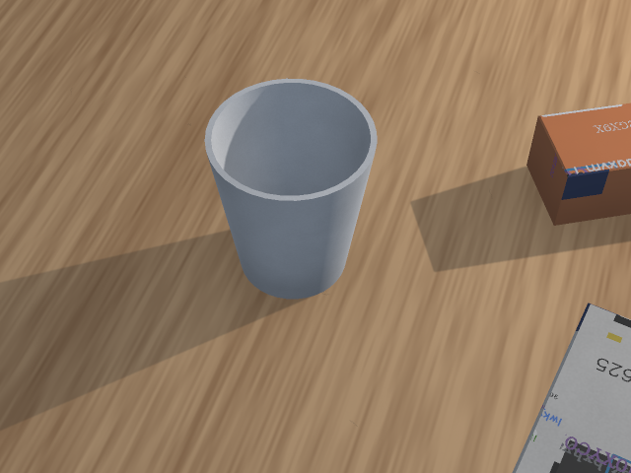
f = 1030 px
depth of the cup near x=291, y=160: 21.3 inches
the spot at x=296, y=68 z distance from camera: 25.6 inches
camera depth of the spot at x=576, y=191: 21.6 inches
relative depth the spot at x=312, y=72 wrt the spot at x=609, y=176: 4.1 inches
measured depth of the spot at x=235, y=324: 20.7 inches
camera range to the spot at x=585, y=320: 11.0 inches
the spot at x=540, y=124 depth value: 22.2 inches
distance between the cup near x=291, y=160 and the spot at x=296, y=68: 5.0 inches
